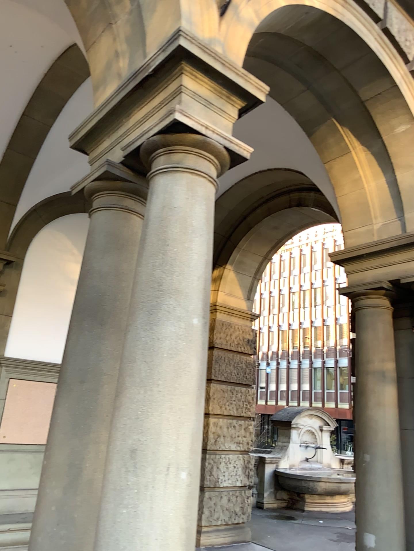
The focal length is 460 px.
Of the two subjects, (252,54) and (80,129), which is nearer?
(80,129)

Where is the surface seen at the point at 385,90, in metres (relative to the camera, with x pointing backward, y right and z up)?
(-4.15, 1.63, 1.63)

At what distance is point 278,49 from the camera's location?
3967 mm

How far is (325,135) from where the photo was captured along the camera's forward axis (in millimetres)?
4875

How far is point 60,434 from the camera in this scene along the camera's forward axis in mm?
2365

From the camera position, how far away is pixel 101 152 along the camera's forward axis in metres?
2.95

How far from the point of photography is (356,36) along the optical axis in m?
3.79

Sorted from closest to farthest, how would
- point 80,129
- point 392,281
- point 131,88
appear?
point 131,88
point 80,129
point 392,281

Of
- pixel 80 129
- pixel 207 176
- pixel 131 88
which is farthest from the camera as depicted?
pixel 80 129

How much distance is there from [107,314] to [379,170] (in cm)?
330

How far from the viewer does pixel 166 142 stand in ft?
7.50

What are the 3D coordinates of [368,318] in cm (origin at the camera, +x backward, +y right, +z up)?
(-450, 160, -48)

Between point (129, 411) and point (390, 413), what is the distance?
3099 millimetres

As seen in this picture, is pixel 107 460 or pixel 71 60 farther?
pixel 71 60

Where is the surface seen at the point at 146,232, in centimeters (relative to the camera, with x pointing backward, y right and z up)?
(-220, -29, 18)

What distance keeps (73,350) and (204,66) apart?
5.46ft

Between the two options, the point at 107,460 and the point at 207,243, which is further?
the point at 207,243

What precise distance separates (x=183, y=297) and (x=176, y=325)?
0.13m

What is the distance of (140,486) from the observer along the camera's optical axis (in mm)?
1797

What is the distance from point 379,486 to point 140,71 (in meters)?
3.89

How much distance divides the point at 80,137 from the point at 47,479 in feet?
6.90

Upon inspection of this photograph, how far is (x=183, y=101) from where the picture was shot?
232 centimetres

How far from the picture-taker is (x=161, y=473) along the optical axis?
182 centimetres
